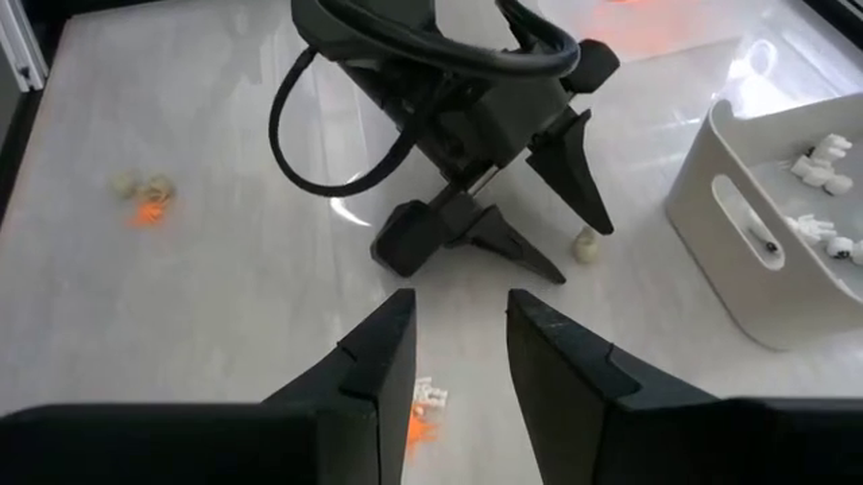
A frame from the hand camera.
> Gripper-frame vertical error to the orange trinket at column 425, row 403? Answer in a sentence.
The up/down move of the end effector in its own frame that lines it up with the orange trinket at column 425, row 403 is 116 millimeters down.
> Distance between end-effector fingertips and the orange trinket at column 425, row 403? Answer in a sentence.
Measured at the fingertips, my distance to the orange trinket at column 425, row 403 is 155 millimeters.
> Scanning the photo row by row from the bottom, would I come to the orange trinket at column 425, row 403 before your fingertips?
Yes.
